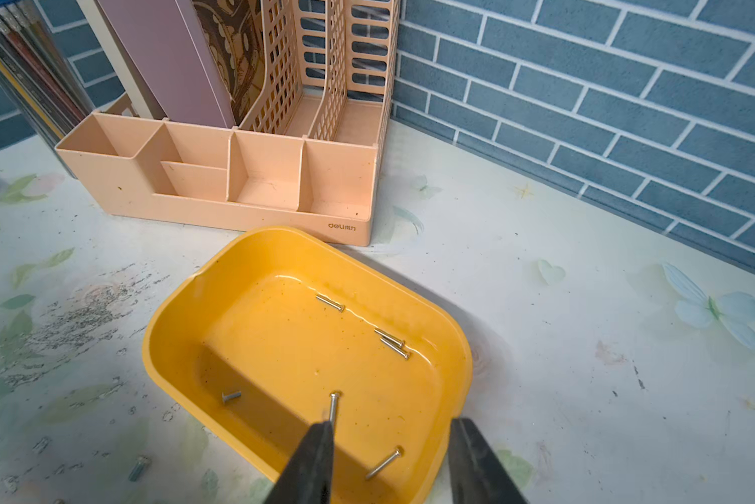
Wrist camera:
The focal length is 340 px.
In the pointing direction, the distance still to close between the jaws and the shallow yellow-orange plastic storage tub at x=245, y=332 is 204 mm.
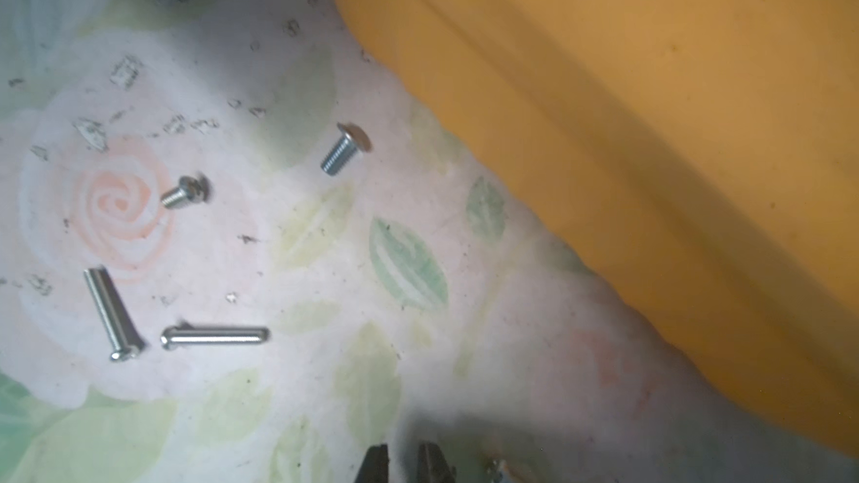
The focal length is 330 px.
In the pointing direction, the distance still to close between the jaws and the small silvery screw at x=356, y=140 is 61 mm.
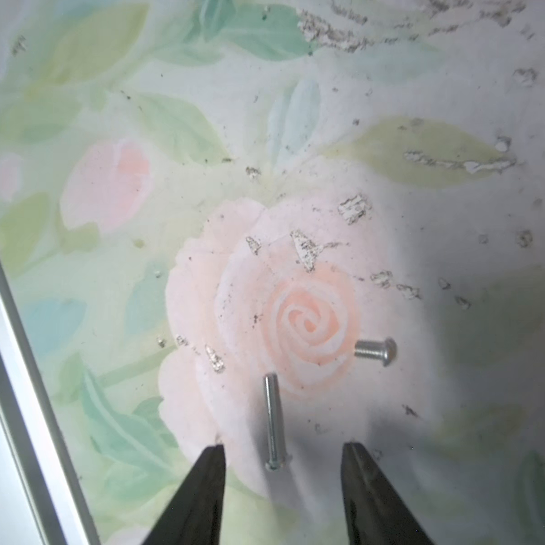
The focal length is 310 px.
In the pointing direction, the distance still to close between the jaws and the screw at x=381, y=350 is 33 mm.
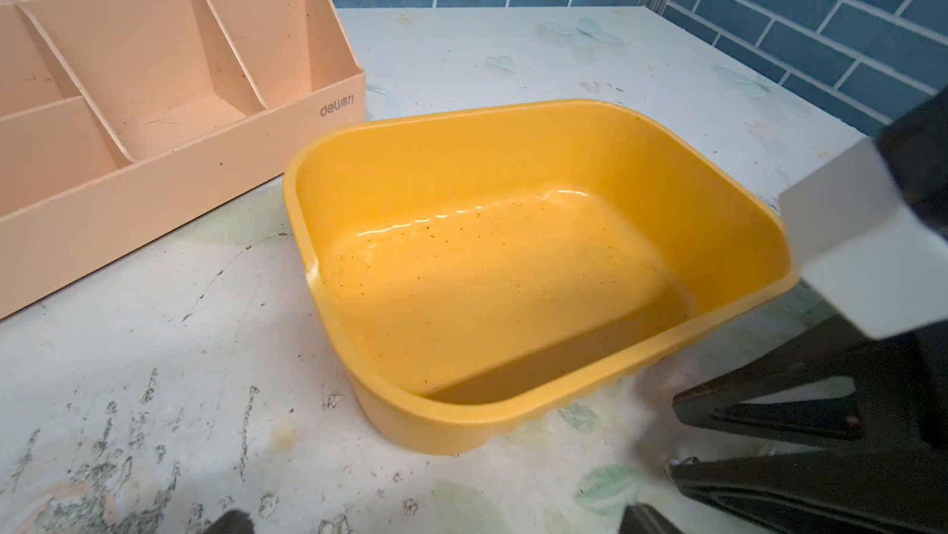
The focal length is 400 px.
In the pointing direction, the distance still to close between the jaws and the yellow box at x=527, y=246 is 185 mm.
